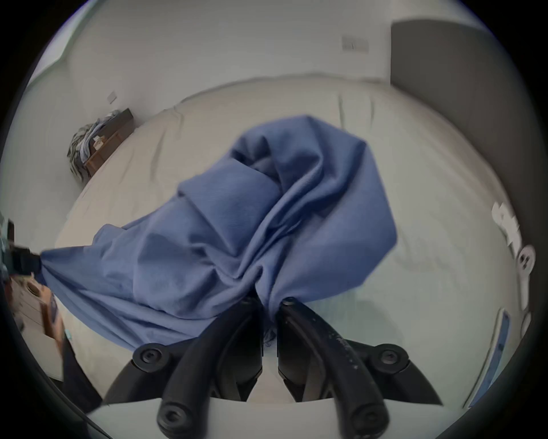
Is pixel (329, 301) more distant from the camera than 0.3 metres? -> no
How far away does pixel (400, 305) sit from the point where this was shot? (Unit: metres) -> 0.108 metres
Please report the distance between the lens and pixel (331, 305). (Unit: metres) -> 0.124 metres
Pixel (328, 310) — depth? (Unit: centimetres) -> 12.2 centimetres
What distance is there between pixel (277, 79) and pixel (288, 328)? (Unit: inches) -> 42.9 inches
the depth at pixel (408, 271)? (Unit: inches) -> 4.8 inches
